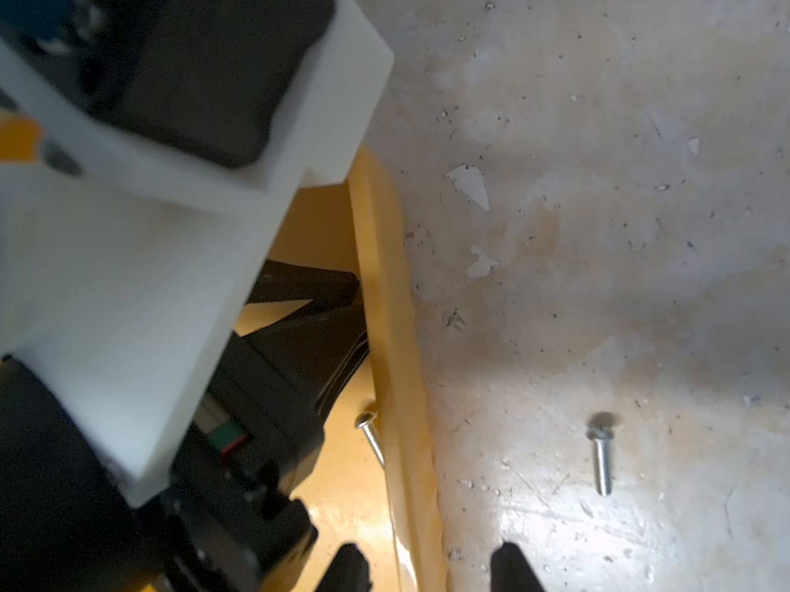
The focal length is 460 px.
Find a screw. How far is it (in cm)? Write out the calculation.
Location: (596, 432)
Edge pixels: (598, 492), (600, 424)
Span in the image = √((600 − 598)² + (492 − 424)²) = 68 px
Physical span ≈ 2.3 cm
Distance from the camera = focal length × physical span ÷ span in the image = 460 × 2.3 ÷ 68 = 15.6 cm
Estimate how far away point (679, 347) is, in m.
0.16
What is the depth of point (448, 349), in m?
0.18
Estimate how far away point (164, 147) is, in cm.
6.5
